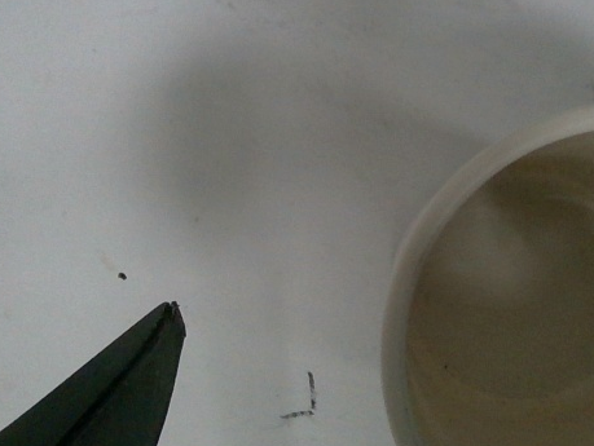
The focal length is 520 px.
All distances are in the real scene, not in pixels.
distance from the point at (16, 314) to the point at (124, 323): 39 mm.
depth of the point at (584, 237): 165 mm.
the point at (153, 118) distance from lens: 183 mm.
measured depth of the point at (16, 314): 190 mm.
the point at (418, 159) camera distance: 173 mm.
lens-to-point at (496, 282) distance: 169 mm.
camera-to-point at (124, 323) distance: 186 mm.
